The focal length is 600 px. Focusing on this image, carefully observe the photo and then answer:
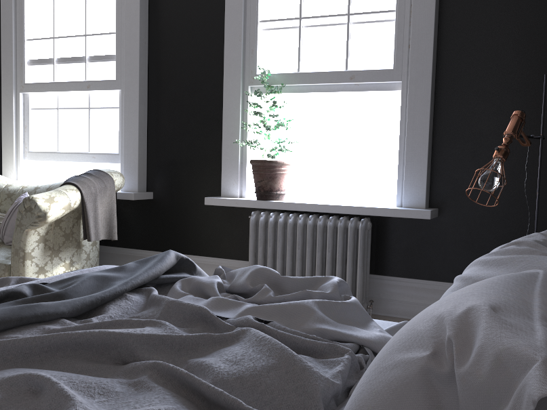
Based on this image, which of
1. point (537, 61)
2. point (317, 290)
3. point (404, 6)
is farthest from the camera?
point (404, 6)

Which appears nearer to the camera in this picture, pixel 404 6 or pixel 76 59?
pixel 404 6

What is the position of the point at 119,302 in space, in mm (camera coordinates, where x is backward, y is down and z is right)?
(-2225, 360, -567)

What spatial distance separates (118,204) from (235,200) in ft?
5.13

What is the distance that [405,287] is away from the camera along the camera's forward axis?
4.87 metres

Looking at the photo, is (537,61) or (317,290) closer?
(317,290)

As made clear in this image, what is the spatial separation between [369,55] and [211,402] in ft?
13.0

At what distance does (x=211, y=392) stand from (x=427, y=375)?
0.55 meters

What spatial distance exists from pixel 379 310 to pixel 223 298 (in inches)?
120

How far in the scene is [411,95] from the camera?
4.66 metres

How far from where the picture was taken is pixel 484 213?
4.60 m

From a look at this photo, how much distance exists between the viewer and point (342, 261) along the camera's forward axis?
475 centimetres

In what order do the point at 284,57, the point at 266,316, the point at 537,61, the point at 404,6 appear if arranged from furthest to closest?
the point at 284,57, the point at 404,6, the point at 537,61, the point at 266,316

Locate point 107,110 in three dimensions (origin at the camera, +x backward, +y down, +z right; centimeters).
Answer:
(-611, -95, -167)

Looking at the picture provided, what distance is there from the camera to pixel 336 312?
1996 millimetres

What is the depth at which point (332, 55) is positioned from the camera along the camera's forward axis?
498cm

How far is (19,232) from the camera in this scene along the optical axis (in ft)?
14.5

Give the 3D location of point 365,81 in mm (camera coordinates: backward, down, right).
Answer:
(-4844, -993, 743)

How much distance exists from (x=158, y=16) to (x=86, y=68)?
3.10 ft

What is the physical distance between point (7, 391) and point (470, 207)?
391 cm

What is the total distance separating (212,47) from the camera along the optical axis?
18.3 ft

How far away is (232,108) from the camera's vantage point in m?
5.35
